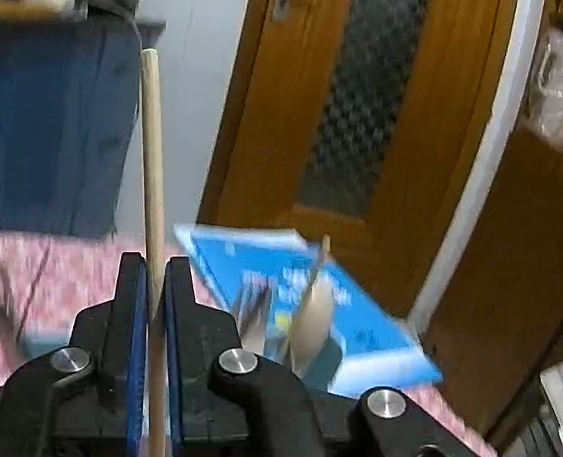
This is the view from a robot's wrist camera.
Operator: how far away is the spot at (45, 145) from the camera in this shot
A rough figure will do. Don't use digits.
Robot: ninety-four centimetres
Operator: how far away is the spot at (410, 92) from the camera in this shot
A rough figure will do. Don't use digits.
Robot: one hundred forty-three centimetres
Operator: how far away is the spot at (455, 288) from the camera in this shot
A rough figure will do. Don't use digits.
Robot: one hundred fifty-two centimetres
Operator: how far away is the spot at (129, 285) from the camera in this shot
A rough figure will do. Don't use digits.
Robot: ten centimetres
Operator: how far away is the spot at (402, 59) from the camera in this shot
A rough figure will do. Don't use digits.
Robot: one hundred thirty-eight centimetres
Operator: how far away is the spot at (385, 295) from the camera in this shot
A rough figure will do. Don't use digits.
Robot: one hundred seventy-one centimetres
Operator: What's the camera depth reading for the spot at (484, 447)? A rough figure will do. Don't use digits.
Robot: thirty-eight centimetres
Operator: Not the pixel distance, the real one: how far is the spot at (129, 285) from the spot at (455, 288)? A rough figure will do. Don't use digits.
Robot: one hundred fifty-six centimetres
